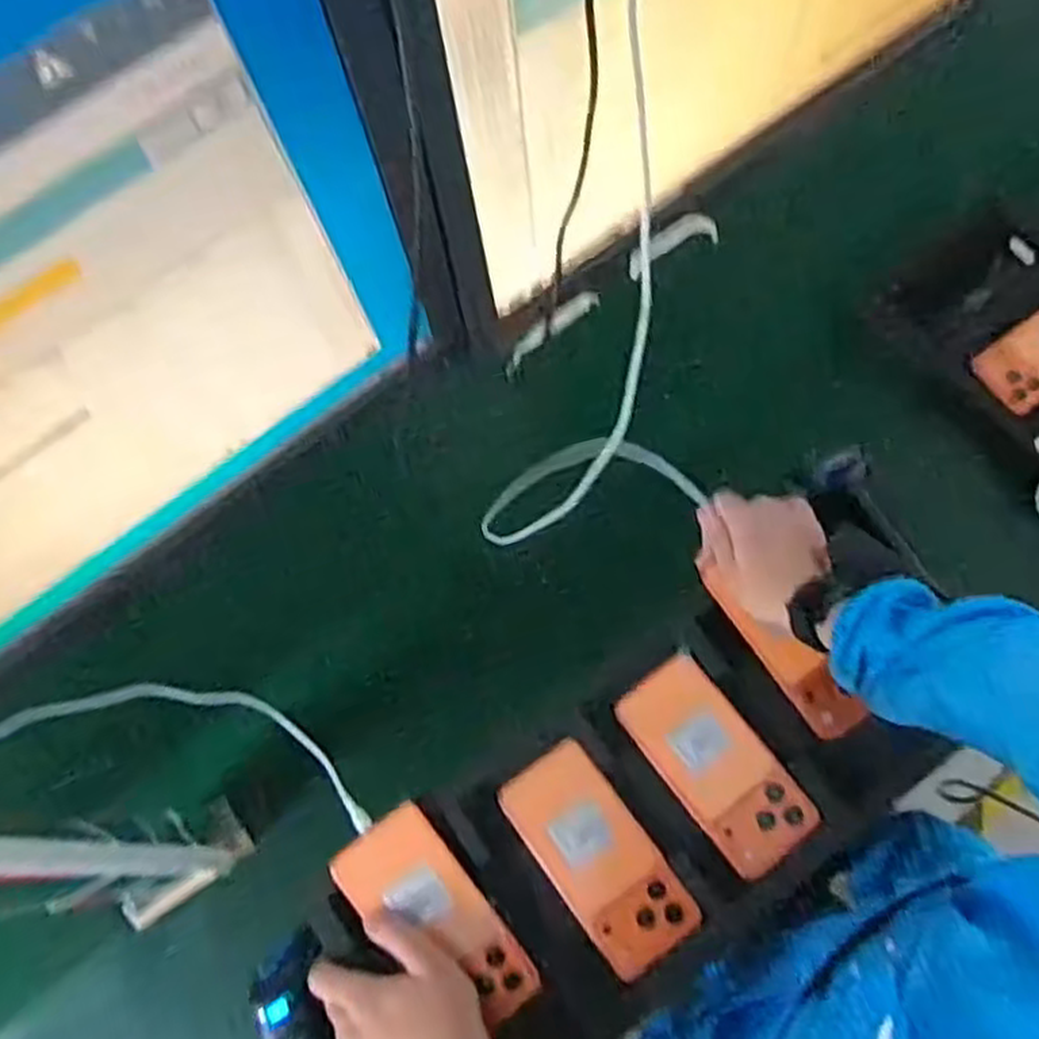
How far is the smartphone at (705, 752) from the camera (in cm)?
67.2
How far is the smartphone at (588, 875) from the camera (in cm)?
65.7
